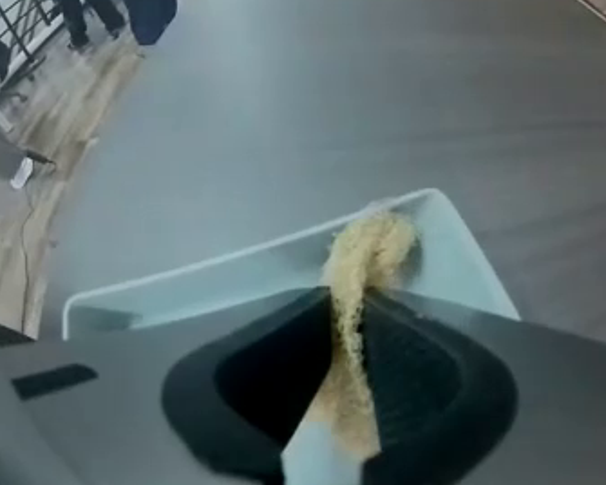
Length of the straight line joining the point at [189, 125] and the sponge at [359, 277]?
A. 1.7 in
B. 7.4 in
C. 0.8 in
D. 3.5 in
B.

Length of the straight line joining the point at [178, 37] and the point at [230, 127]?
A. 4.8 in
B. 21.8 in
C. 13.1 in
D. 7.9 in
D.

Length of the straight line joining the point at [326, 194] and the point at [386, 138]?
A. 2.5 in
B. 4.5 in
A.

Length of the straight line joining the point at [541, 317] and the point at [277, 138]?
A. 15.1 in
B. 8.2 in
B.

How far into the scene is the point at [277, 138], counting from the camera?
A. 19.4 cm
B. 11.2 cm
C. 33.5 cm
A.

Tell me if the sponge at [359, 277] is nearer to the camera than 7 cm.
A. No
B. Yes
A.

